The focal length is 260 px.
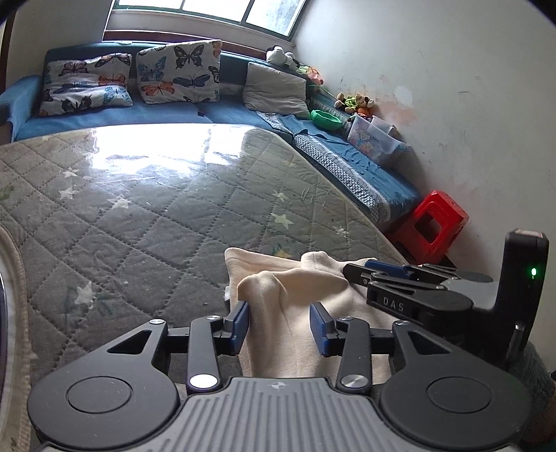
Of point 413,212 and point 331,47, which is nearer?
point 413,212

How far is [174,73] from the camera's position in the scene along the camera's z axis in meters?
1.332

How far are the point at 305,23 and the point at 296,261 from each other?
3192mm

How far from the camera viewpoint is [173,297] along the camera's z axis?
0.199 m

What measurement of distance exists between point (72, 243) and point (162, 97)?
1560mm

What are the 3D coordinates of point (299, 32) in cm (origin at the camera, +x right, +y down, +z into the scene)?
(23.5, -248.2, 225.7)

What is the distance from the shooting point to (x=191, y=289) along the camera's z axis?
0.211 meters

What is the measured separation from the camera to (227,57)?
61.27 inches

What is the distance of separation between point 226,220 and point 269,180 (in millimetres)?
131

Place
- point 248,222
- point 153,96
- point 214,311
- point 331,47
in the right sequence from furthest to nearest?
point 331,47, point 153,96, point 248,222, point 214,311

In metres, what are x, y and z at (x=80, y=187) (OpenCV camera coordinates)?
(-0.235, -0.068, 0.234)

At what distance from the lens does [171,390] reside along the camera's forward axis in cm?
5.4

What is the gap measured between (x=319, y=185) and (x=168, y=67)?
157.9 cm

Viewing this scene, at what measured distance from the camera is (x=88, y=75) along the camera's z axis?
964mm

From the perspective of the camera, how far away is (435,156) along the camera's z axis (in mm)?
1599

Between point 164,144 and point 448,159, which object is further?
point 448,159

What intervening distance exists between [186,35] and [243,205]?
7.222 feet

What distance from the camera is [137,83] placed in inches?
49.34

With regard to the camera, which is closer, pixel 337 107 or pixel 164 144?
pixel 164 144

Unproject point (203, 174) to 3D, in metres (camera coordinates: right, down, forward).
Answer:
(-0.105, -0.098, 0.339)

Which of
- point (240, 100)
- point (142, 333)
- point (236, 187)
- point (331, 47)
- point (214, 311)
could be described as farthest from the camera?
point (331, 47)

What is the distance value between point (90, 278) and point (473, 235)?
2.042 metres

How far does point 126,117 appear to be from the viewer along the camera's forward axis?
3.429 feet
